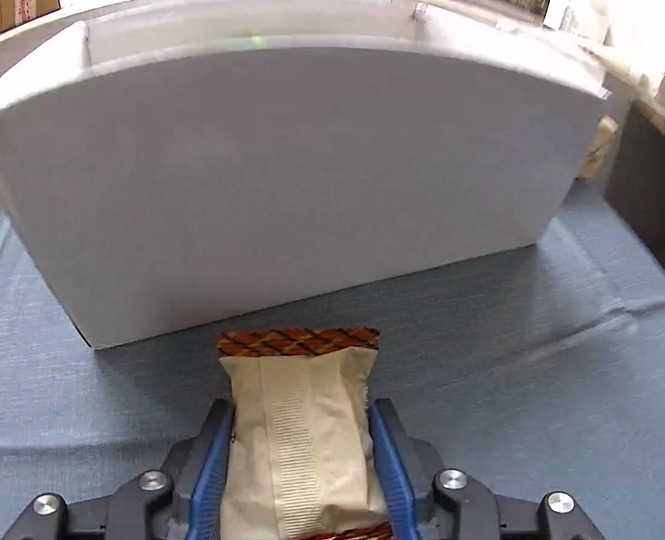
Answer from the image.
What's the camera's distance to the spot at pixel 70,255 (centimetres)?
10.8

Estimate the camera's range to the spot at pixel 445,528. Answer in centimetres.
6.3

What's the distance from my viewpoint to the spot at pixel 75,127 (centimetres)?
8.2

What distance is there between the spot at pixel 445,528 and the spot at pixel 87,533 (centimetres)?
7.8

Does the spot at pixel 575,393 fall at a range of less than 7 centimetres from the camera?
Nope

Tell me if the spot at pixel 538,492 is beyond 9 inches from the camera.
Nope

